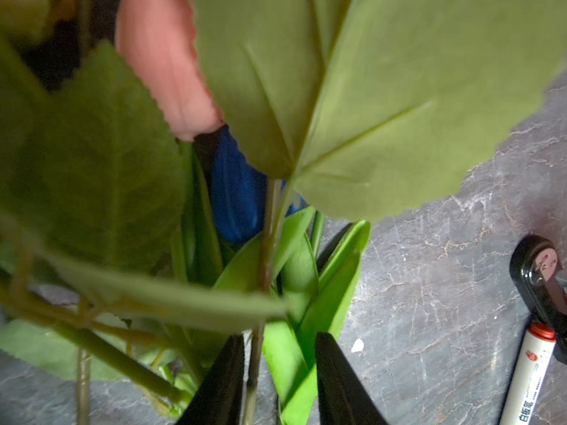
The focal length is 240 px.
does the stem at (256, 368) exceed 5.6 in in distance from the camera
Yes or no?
No
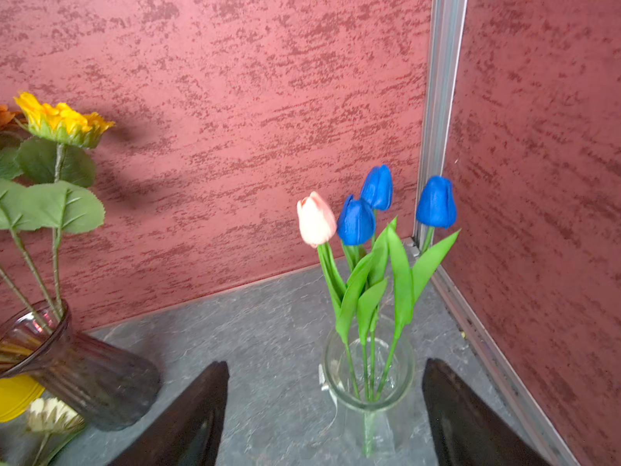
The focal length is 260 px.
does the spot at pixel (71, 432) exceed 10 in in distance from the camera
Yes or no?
Yes
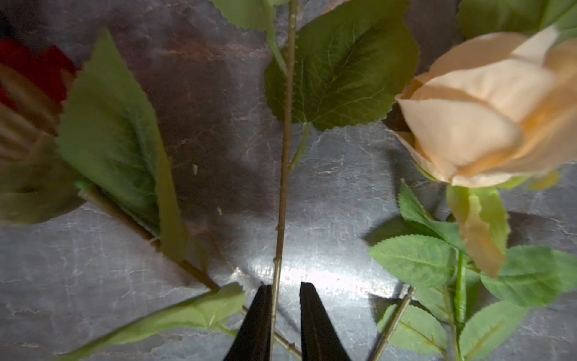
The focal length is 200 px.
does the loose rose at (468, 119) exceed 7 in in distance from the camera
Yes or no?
No
